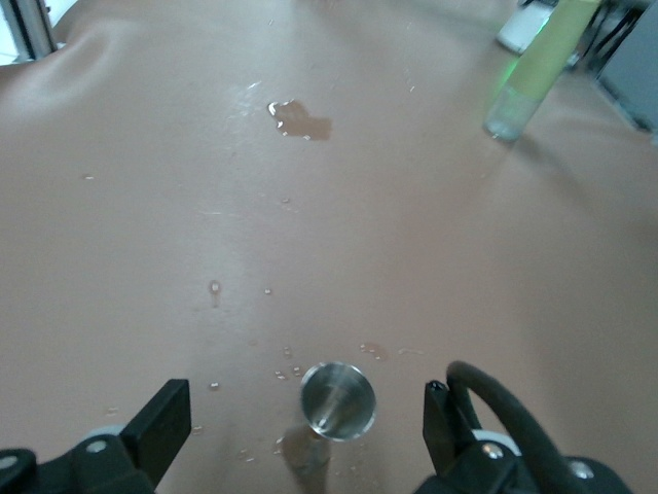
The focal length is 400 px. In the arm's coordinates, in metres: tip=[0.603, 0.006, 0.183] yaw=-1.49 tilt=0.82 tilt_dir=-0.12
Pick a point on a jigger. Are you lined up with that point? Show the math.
Jigger: pixel (338, 402)
Spot straight below the gripper: (270, 491)
Gap right in the picture ≈ 0.034 m
Gap up in the picture ≈ 0.036 m
Picture right, in the arm's axes = (cos(yaw), sin(yaw)) = (cos(-1.49), sin(-1.49)) = (0.081, -0.997)
Picture up, in the arm's axes = (-sin(yaw), cos(yaw)) = (0.997, 0.081)
Move = gap right × picture right + gap up × picture up = 0.034 × (0.081, -0.997) + 0.036 × (0.997, 0.081) = (0.039, -0.031) m
Goal = tip + move = (0.603, 0.006) + (0.039, -0.031) = (0.642, -0.025) m
Distance to move = √(0.039² + (-0.031)²) = 0.050 m
Lined up (within 0.02 m)? 0.050 ≥ 0.02, so no
